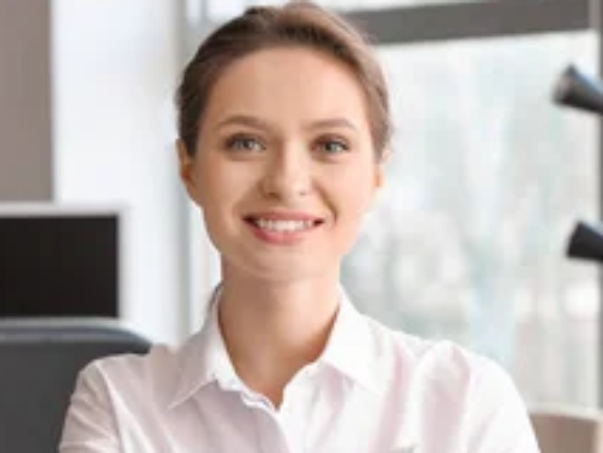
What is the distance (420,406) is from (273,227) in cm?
26

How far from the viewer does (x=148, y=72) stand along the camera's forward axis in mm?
5273

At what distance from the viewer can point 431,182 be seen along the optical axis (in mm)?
4626

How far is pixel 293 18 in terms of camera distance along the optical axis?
6.19ft

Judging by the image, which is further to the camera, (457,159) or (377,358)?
(457,159)

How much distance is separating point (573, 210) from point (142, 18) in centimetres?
137

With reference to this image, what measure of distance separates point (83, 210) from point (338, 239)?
99.6 inches

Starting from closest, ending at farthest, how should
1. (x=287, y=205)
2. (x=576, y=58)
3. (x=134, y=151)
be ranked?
(x=287, y=205) → (x=576, y=58) → (x=134, y=151)

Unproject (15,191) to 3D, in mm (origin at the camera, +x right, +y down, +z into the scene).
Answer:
(-682, -84, 5180)

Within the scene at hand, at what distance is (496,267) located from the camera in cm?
449

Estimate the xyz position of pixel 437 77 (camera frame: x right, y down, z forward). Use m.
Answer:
(0.29, -0.32, 4.66)

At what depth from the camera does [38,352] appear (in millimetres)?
3268

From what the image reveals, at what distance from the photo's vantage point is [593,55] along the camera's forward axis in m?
4.26

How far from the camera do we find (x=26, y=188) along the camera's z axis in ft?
16.9

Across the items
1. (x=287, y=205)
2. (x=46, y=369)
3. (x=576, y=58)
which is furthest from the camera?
(x=576, y=58)

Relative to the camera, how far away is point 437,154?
182 inches

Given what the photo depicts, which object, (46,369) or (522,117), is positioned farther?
(522,117)

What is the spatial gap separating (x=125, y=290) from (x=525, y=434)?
7.99ft

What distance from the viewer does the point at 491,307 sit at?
14.8 feet

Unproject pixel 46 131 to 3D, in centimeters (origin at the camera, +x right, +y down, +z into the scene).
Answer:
(-60, -22, 509)

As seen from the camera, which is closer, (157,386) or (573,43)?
(157,386)

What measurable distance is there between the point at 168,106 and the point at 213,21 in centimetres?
23

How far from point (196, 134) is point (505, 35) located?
8.69 feet
